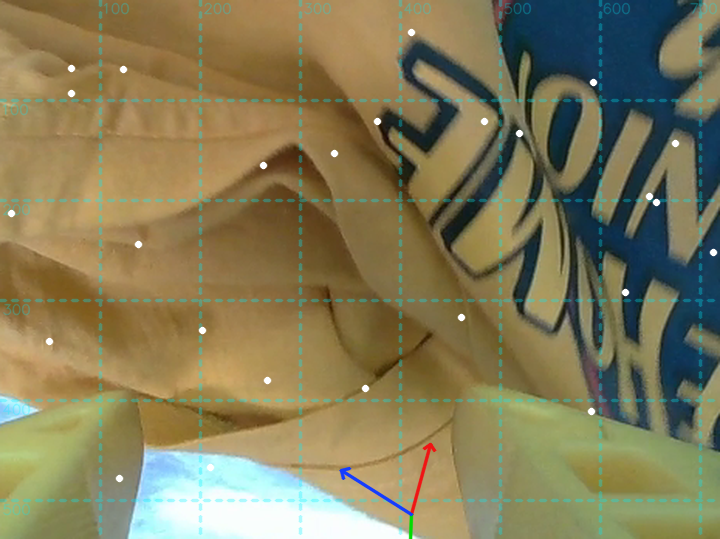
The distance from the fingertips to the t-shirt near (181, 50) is 7.4 centimetres.
